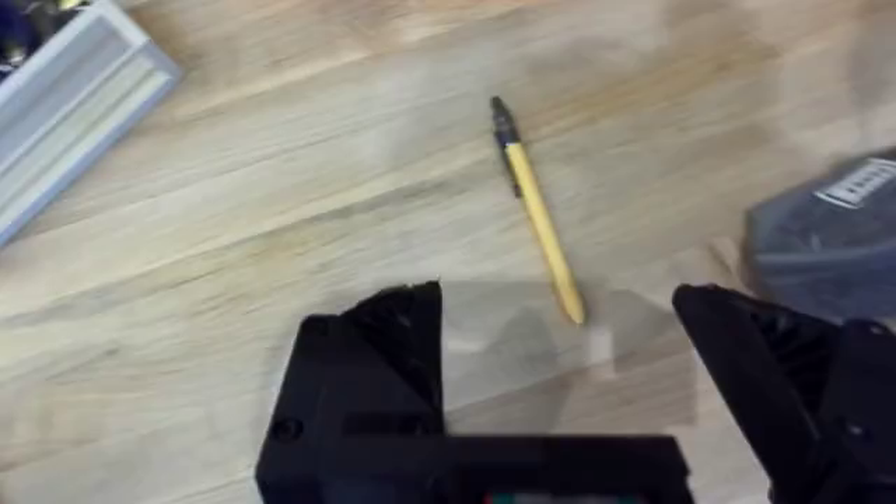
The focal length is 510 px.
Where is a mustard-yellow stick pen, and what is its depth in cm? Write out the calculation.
Location: (527, 191)
Edges: (492, 98), (578, 324)
Span in pixels = √((578 − 492)² + (324 − 98)²) = 242 px
Real span ≈ 14.8 cm
Distance = focal length × real span / span in pixels = 510 × 14.8 / 242 = 31.2 cm
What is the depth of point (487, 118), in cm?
32.4
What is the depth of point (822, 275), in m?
0.25
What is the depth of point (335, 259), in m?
0.32
